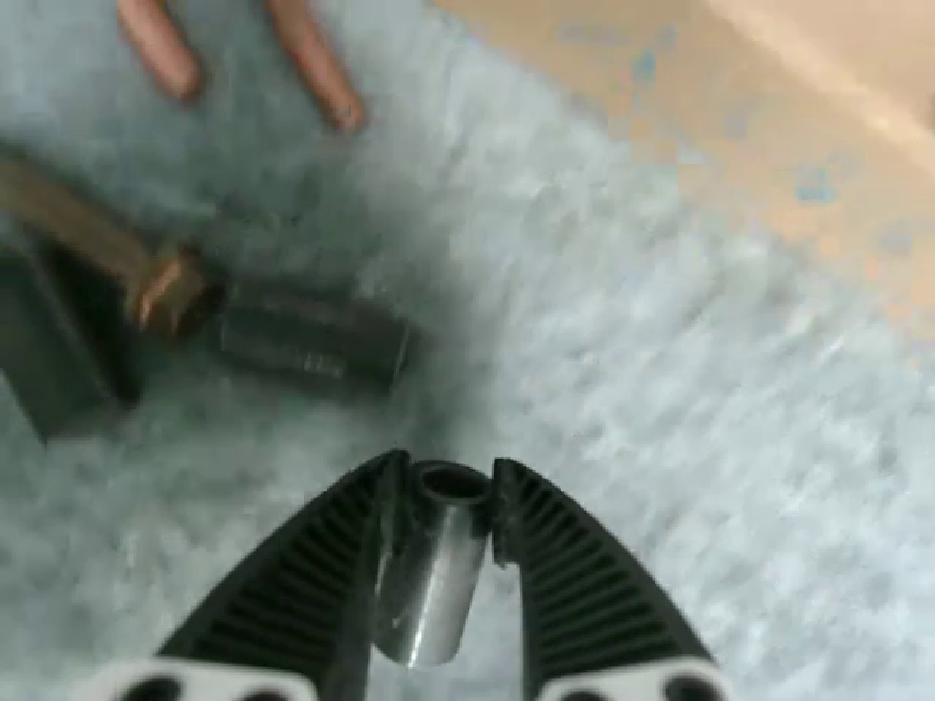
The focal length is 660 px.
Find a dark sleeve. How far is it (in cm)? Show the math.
Position in the image: (434, 561)
Endpoints: (406, 666), (449, 463)
Apparent span = √((449 − 406)² + (666 − 463)²) = 208 px
Actual span ≈ 3.7 cm
Depth = focal length × actual span / apparent span = 660 × 3.7 / 208 = 11.7 cm
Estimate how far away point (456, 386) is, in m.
0.146
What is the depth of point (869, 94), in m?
0.115
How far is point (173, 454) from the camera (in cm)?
13.2
